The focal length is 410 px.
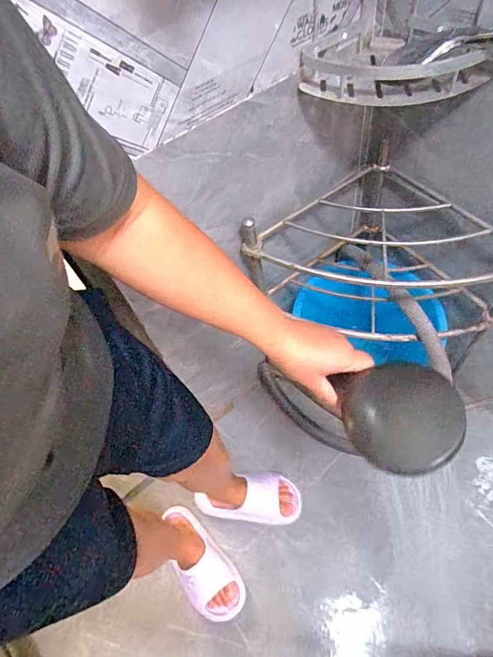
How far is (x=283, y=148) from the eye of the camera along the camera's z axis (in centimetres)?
68.8

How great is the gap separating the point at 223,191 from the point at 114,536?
1.790 ft

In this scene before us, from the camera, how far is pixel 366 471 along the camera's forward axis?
114.4 centimetres

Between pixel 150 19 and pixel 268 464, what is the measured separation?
1087mm

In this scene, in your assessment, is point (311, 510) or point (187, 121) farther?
point (311, 510)

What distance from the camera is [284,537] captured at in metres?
1.114

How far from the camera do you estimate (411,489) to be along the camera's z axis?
1125 mm

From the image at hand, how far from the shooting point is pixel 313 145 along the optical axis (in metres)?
0.727

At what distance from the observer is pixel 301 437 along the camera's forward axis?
120.6 centimetres

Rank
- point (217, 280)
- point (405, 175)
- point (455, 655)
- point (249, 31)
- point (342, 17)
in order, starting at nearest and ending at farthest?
point (217, 280) < point (249, 31) < point (342, 17) < point (405, 175) < point (455, 655)

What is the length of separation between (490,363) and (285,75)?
0.815 metres

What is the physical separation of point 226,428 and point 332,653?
54.2 cm

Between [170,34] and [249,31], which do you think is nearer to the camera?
[170,34]

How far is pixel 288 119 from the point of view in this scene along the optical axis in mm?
648

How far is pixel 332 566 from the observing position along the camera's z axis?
42.35 inches

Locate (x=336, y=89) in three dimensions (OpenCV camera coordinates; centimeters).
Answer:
(14.9, -39.7, 60.9)

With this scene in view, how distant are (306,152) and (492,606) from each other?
1.063m

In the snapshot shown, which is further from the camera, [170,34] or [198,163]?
[198,163]

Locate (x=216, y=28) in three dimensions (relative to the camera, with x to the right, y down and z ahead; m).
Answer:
(-0.038, -0.397, 0.479)

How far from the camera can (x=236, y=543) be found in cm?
110.6

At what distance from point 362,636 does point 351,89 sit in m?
1.134

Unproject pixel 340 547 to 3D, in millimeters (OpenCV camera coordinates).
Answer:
(237, 520, 1093)

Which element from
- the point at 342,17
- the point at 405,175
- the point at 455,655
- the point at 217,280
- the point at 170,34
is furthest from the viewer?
the point at 455,655
